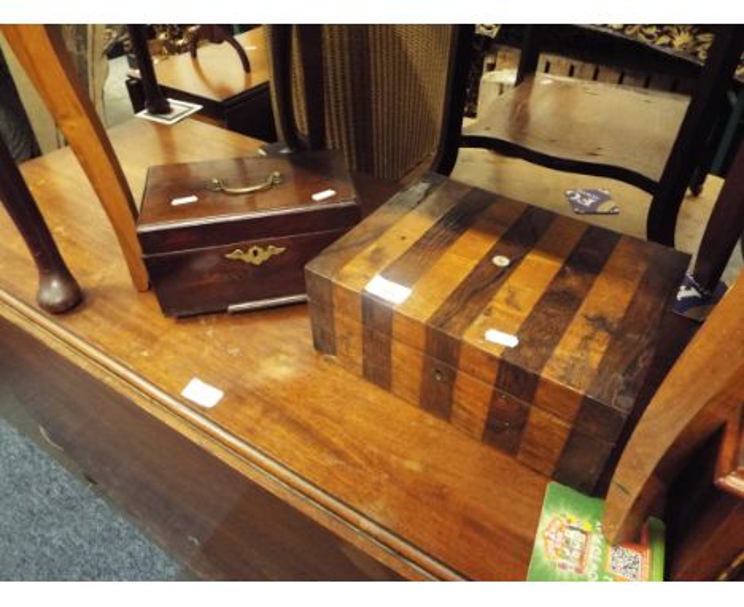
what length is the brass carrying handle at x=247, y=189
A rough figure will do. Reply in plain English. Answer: It measures roughly 3 inches.
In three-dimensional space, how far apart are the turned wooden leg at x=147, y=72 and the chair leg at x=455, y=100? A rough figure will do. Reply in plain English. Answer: Straight line: 19 inches.
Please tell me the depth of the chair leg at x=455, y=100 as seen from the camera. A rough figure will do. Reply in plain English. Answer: That's 38 inches.
